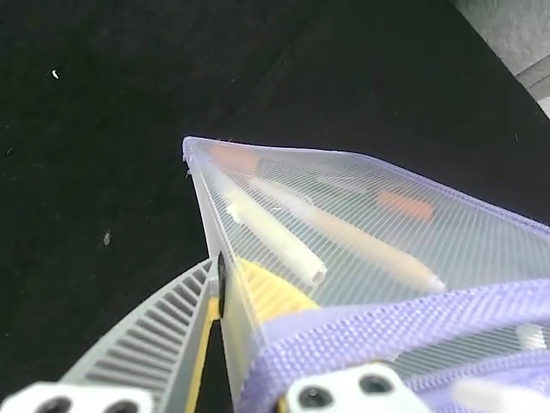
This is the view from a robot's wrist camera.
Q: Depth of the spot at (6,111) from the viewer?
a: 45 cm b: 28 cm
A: b
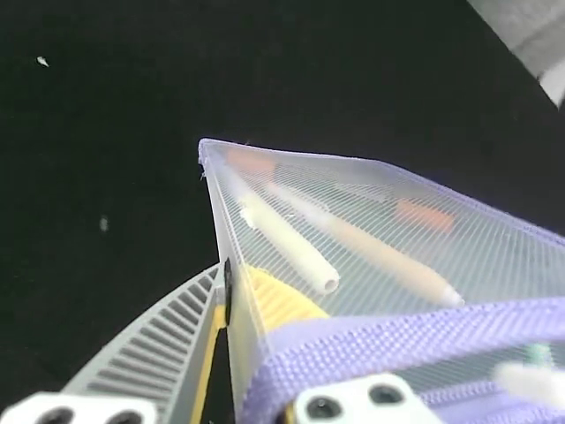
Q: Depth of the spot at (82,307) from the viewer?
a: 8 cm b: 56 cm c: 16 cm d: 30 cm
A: d
